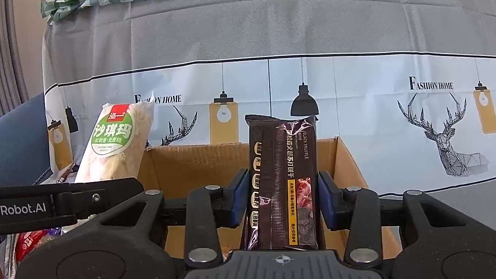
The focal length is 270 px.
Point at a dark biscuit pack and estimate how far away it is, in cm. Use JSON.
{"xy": [283, 212], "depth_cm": 10.9}
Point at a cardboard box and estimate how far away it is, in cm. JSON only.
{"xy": [175, 169], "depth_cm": 36.7}
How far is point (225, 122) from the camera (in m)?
0.56
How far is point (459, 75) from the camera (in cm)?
55.4
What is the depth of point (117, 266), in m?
0.05
